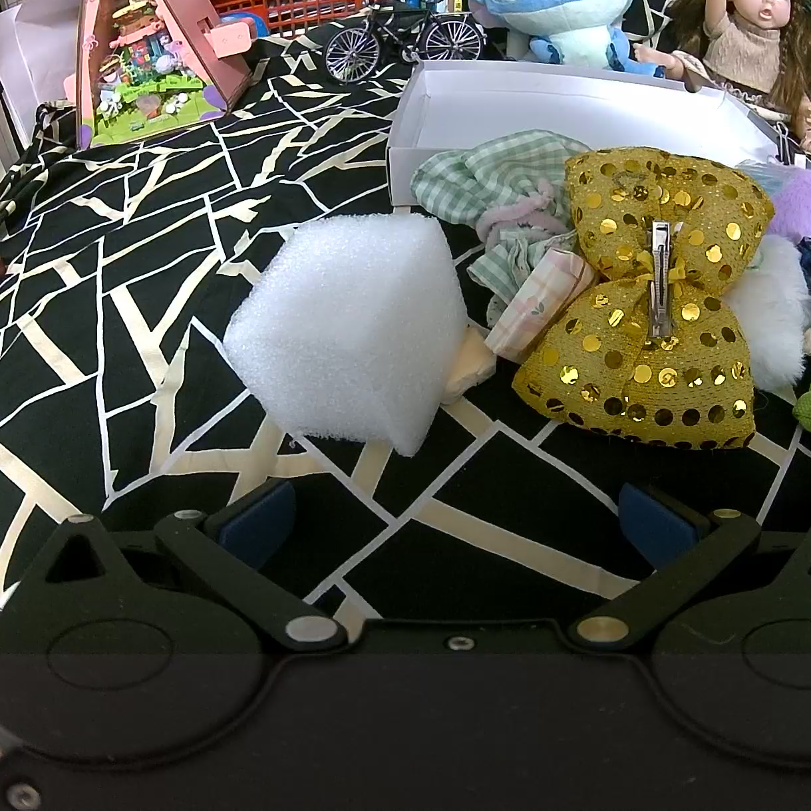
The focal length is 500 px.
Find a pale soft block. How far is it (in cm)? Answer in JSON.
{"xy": [346, 338], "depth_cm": 12.9}
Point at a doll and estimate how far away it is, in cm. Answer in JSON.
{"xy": [753, 25], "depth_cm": 37.2}
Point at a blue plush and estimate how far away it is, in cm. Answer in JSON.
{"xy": [561, 1], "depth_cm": 35.8}
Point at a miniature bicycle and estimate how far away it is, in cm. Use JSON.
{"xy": [420, 34], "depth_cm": 44.8}
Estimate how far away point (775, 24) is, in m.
0.355
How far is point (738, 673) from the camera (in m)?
0.044
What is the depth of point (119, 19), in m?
0.309
